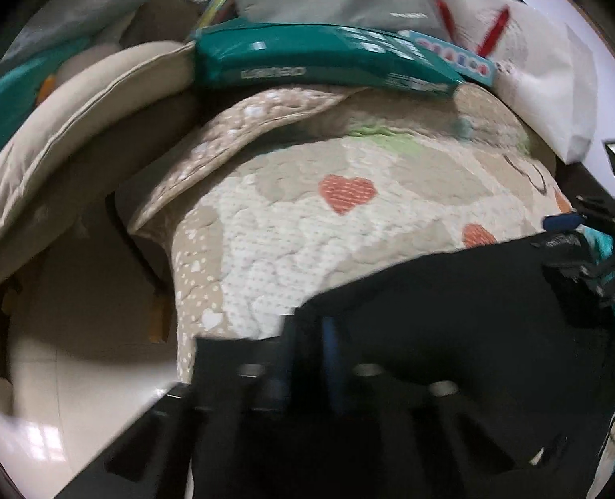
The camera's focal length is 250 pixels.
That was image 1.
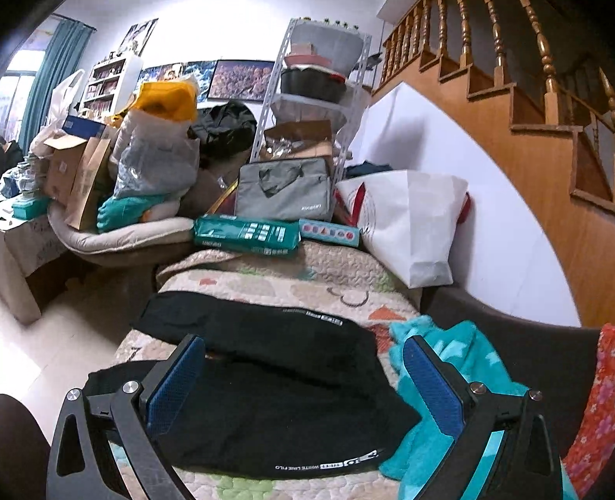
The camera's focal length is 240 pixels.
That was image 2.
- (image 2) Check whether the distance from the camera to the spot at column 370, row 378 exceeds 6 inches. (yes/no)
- Yes
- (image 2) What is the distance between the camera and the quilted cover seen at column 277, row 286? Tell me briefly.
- Looks like 24.6 inches.
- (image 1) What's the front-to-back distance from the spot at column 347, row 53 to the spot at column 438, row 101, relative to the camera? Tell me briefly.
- 3.3 inches, approximately.
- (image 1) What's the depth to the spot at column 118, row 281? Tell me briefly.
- Its depth is about 18.4 inches.
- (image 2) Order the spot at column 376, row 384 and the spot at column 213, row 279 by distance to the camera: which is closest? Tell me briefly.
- That would be the spot at column 376, row 384.
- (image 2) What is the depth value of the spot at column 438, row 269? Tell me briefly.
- About 23.8 inches from the camera.
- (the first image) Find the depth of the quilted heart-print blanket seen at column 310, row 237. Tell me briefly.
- The quilted heart-print blanket seen at column 310, row 237 sits about 6.0 inches away.
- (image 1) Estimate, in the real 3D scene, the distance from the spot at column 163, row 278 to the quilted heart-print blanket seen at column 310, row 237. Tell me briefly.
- Approximately 14.7 inches.
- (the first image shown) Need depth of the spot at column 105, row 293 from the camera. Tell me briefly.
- 17.5 inches from the camera.
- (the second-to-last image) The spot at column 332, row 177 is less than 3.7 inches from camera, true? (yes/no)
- No
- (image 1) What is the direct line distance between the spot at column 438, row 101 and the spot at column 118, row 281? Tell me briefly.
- That's roughly 29.0 inches.
